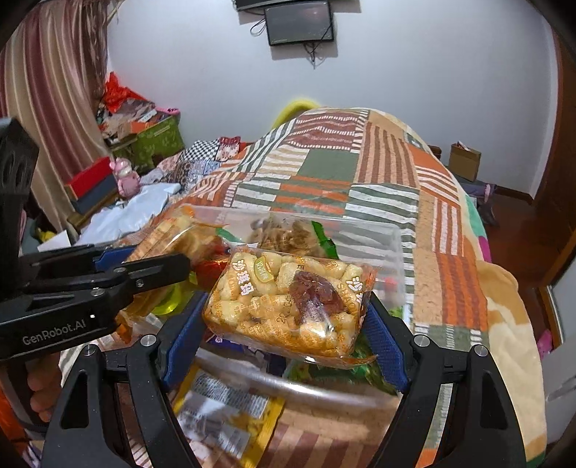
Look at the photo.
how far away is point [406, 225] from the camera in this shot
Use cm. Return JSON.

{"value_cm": 32.3}

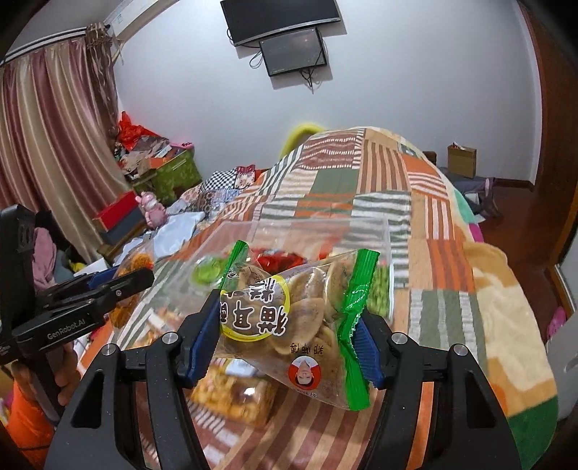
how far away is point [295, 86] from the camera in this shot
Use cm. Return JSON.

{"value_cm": 126.4}

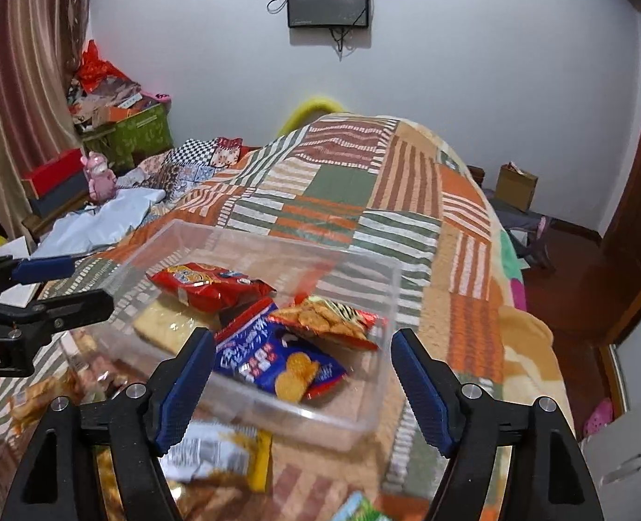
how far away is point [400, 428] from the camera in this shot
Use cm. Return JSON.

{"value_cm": 19.7}

